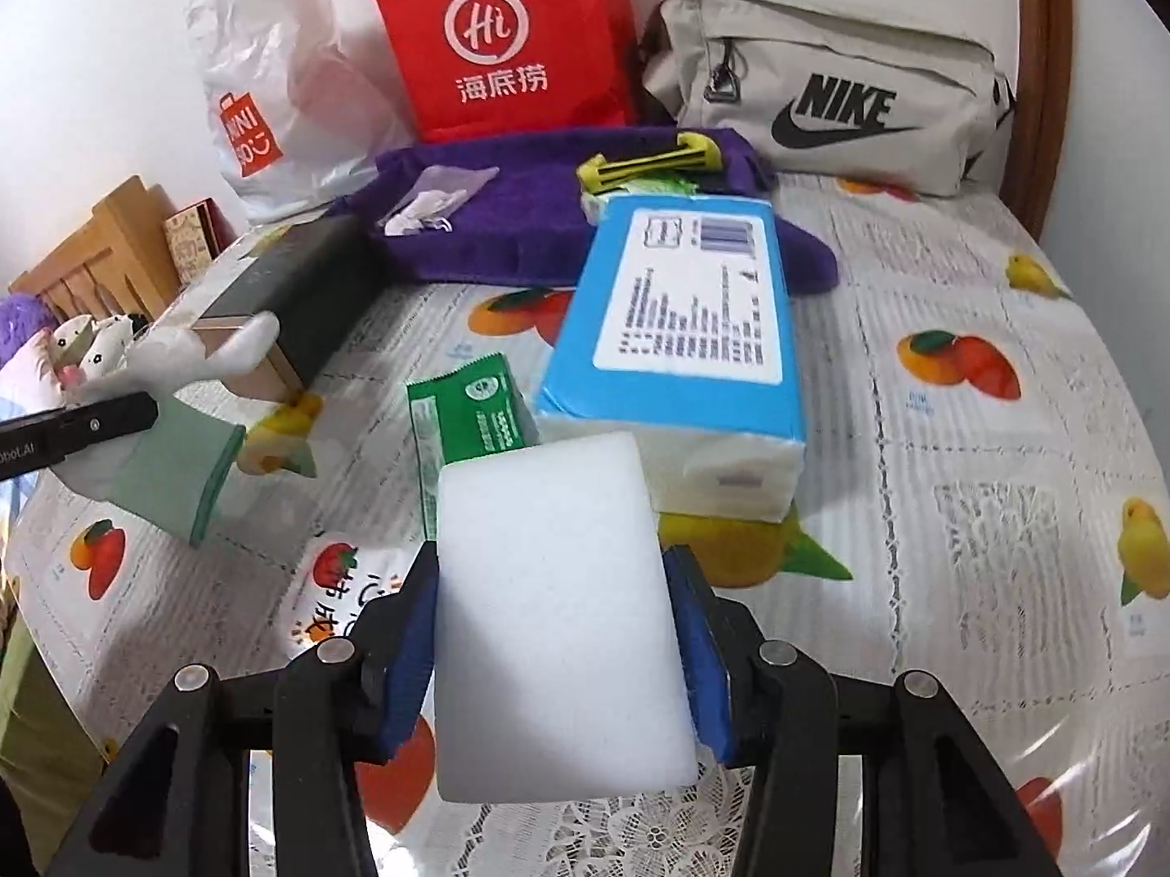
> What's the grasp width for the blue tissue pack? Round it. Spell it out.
Eight centimetres.
